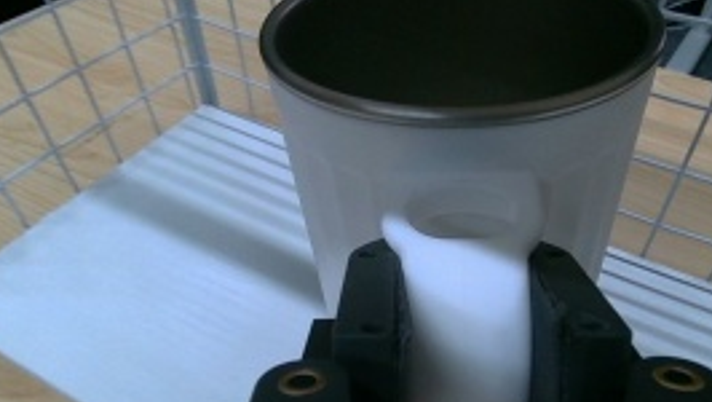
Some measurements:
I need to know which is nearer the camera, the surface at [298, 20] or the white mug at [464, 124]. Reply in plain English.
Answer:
That's the white mug at [464, 124].
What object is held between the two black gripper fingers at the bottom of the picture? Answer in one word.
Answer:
Mug
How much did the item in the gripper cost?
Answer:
I can't tell its price from the photo.
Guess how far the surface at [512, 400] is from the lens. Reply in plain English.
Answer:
About 81 millimeters from the camera.
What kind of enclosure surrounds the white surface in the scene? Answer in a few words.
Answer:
A wire basket
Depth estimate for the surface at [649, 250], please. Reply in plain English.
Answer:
Roughly 243 millimeters from the viewpoint.
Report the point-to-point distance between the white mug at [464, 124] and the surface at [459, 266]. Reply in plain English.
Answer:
Somewhere around 20 millimeters.
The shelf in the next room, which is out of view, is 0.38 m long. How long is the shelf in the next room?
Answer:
The shelf in the next room is 0.38 m long.
